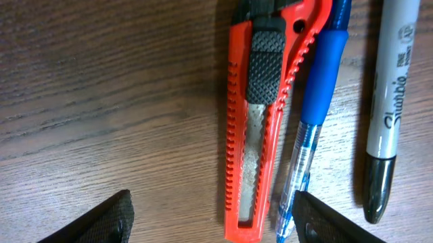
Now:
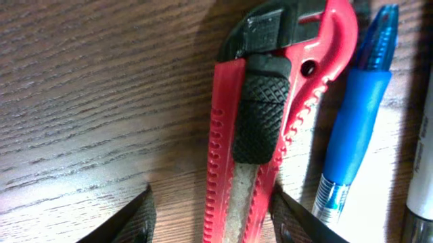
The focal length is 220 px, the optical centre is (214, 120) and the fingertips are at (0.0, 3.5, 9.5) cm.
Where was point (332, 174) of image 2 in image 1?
[307, 117]
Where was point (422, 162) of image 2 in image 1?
[375, 110]
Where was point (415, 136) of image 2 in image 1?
[371, 92]
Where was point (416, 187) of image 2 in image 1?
[373, 132]
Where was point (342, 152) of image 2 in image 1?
[313, 98]
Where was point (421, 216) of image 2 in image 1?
[377, 156]
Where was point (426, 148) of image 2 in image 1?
[377, 98]
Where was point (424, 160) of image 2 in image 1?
[376, 107]
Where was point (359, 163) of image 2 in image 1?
[327, 106]
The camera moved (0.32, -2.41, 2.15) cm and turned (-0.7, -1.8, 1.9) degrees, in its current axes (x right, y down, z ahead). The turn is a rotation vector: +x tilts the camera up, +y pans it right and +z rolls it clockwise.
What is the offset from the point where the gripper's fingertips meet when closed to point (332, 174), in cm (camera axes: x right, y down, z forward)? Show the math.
Same point in image 1: (307, 117)
Lens distortion: small
Corrected for the turn = (307, 117) rotated by (0.7, 1.8, -1.9) degrees = (315, 111)
Disparity in y = 111 - 174 = -63 px
Pixels from centre = 111 - 120 = -9 px
Depth = (focal length · move down - pixels from centre · move ahead) / disparity = (220 · (-2.41) - (-9) · 2.15) / (-63) = (-530.2 - (-19.35)) / (-63) = -510.85 / (-63) = 8.1 cm
Right of the camera = (x - centre x) · depth / focal length = (332 - 214) · 8.1 / 220 = 4.3 cm
Down from the camera = (y - centre y) · depth / focal length = (174 - 120) · 8.1 / 220 = 2.0 cm
Offset = (right, down, depth) - fingertips = (4.3, 2.0, 8.1) - (0.0, 3.5, 9.5) = (4.3, -1.5, -1.4) cm
Between the fingers? no
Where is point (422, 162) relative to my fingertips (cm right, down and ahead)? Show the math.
Same point in image 1: (375, 110)
Lens distortion: small
Corrected for the turn = (375, 110) rotated by (0.7, 1.8, -1.9) degrees = (386, 101)
Disparity in y = 101 - 162 = -61 px
Pixels from centre = 101 - 120 = -19 px
Depth = (focal length · move down - pixels from centre · move ahead) / disparity = (220 · (-2.41) - (-19) · 2.15) / (-61) = (-530.2 - (-40.85)) / (-61) = -489.35 / (-61) = 8.0 cm
Right of the camera = (x - centre x) · depth / focal length = (422 - 214) · 8.0 / 220 = 7.6 cm
Down from the camera = (y - centre y) · depth / focal length = (162 - 120) · 8.0 / 220 = 1.5 cm
Offset = (right, down, depth) - fingertips = (7.6, 1.5, 8.0) - (0.0, 3.5, 9.5) = (7.6, -2.0, -1.5) cm
Between the fingers? no
